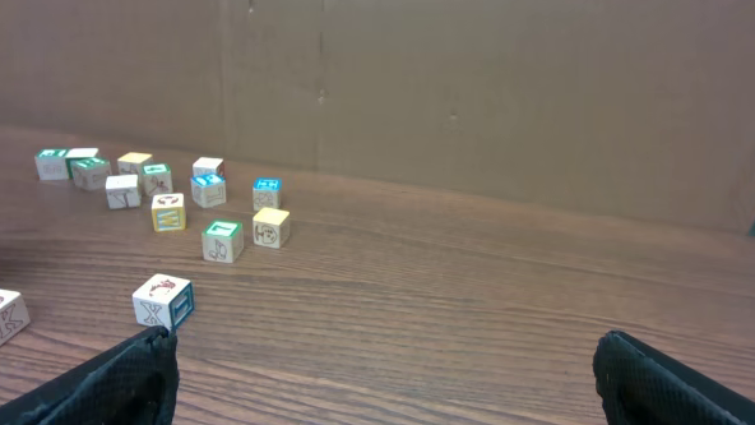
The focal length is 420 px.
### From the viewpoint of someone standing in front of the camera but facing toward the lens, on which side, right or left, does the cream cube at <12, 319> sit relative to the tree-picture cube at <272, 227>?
right

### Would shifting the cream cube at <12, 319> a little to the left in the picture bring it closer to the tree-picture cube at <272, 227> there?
no

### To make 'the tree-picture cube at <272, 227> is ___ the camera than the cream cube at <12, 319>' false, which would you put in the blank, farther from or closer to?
closer to

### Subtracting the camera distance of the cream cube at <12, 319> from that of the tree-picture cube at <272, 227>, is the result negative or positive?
positive

